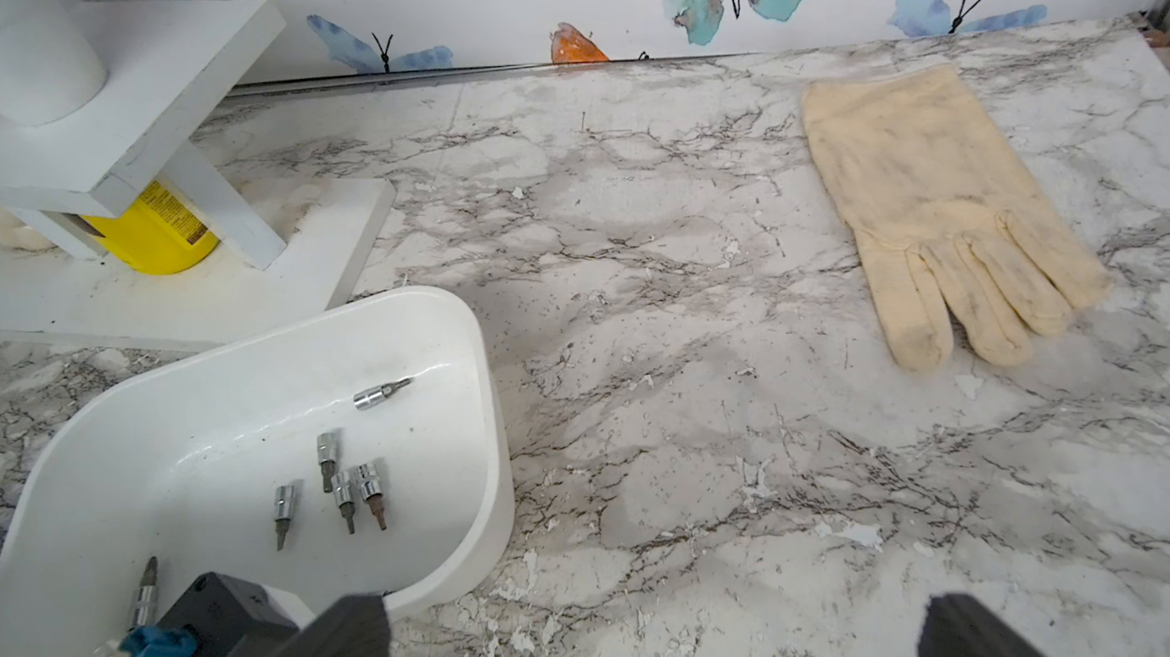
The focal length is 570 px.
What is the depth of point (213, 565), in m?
0.324
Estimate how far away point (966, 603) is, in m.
0.092
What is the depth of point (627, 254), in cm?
41.2
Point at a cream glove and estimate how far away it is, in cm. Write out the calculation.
Position in the image: (949, 214)
Edges: (827, 83), (1029, 355)
Apparent span = √((1029 − 827)² + (355 − 83)²) = 339 px
Actual span ≈ 24.3 cm
Distance from the camera = focal length × actual span ÷ apparent span = 570 × 24.3 ÷ 339 = 40.9 cm
